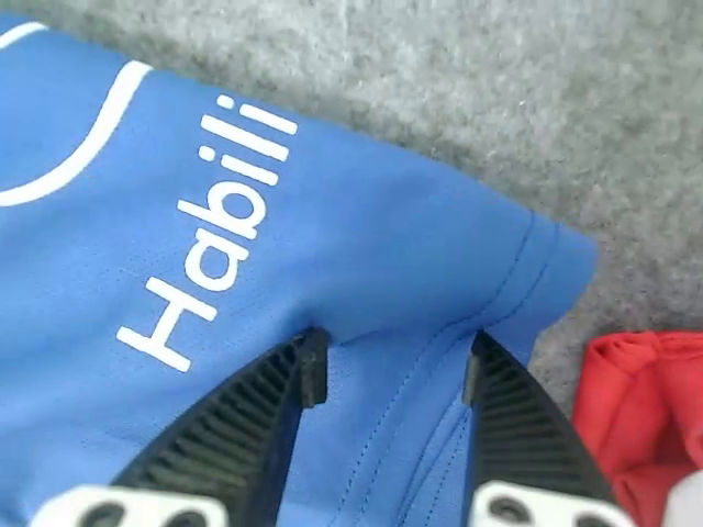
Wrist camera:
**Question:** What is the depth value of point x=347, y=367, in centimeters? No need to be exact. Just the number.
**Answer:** 13

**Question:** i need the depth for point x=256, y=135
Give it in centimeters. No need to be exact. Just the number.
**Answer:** 11

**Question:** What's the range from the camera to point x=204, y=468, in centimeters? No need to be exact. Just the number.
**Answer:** 8

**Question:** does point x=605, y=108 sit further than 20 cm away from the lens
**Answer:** nope

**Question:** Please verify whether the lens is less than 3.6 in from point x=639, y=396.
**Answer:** nope

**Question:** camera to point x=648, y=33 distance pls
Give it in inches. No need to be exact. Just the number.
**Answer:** 5

